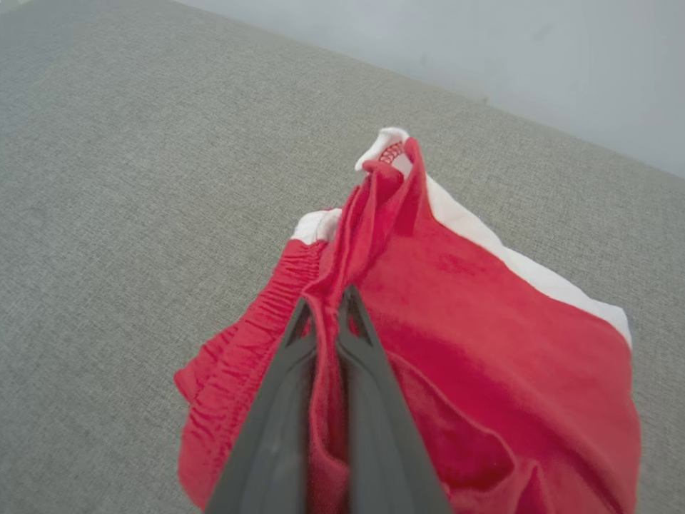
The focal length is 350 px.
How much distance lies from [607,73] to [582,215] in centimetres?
26.7

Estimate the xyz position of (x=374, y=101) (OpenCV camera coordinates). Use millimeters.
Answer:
(24, -116, 268)

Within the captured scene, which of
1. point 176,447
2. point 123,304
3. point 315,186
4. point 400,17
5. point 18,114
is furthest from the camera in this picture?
point 400,17

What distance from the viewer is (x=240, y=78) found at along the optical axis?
27.7cm

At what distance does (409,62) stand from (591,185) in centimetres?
32.4

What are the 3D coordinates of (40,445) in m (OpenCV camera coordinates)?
(-0.136, 0.084, 0.144)

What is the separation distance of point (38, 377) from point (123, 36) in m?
0.309

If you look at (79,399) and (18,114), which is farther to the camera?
(18,114)

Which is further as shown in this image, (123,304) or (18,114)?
(18,114)

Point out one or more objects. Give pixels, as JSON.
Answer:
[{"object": "red garment", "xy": [491, 357]}]

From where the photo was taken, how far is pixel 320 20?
0.485 meters

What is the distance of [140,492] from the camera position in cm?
13.4

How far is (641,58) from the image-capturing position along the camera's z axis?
1.121 ft

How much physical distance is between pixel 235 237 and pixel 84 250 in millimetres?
84

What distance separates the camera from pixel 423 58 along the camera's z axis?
0.452m

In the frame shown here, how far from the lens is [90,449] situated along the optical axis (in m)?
0.143

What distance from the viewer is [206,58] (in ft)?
0.968

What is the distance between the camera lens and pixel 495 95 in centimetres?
43.9
